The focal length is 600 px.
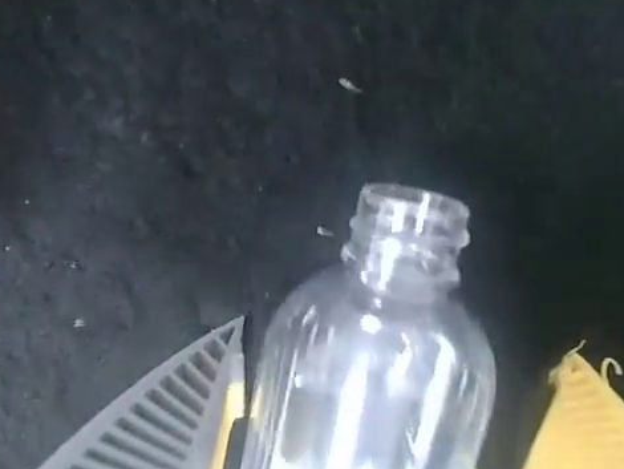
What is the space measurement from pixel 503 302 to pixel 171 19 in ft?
0.30

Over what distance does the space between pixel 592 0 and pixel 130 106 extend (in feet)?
0.31

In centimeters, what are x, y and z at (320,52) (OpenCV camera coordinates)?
(0.2, -3.7, 12.3)

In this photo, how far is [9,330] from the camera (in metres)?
0.15

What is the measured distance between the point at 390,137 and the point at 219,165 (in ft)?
0.12

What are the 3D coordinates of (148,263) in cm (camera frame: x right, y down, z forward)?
(-3.8, 0.7, 14.0)

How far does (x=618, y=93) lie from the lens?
117 millimetres

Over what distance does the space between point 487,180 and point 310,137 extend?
0.04 metres

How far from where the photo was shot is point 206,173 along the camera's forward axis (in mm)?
133

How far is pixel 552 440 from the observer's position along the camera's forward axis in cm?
9.6

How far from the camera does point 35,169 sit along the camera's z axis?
0.14 m

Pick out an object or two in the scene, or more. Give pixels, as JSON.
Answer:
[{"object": "uncapped bottle", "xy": [361, 393]}]

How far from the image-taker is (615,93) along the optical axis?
0.12m

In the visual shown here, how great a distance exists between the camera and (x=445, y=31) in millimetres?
119

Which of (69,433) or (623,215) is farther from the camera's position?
(69,433)

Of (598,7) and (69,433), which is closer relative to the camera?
(598,7)

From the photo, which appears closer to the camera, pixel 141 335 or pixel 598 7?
pixel 598 7

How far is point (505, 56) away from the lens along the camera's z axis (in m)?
0.12
